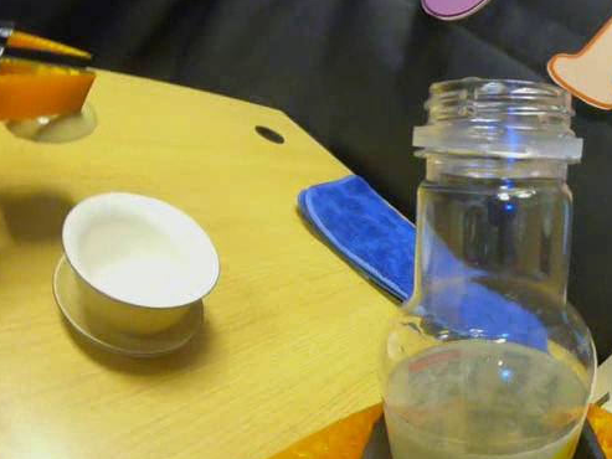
> what depth is the spot at (473, 248) at
Answer in a sentence.
The z-distance from the camera to the spot at (473, 248) is 7.8 centimeters.
> Give me the depth of the desk near (240, 374). Answer in a sentence.
From the viewpoint of this photo, the desk near (240, 374) is 23.2 centimeters away.
> What's the distance to the spot at (248, 9) from the camera position? Answer in a sentence.
The distance from the camera to the spot at (248, 9) is 63.5 centimeters.
> What's the camera depth reading for the spot at (183, 122)? Answer in a sentence.
The spot at (183, 122) lies at roughly 57.3 centimeters from the camera.
> Which object lies further away from the lens, the spot at (478, 0) or the spot at (538, 252)? Answer in a sentence.
Of the spot at (478, 0) and the spot at (538, 252), the one with the larger depth is the spot at (478, 0).
> How far back from the lens is the spot at (186, 359)? Answer in a sentence.
The range from the camera to the spot at (186, 359) is 22.5 centimeters.
> distance from camera to the spot at (294, 340)? Answer in a sentence.
The distance between the camera and the spot at (294, 340) comes out to 28.1 centimeters.
> Length of the straight line joining the spot at (478, 0) and the desk near (240, 374)? Answer in a sentence.
Between the spot at (478, 0) and the desk near (240, 374), the distance is 62.0 centimeters.
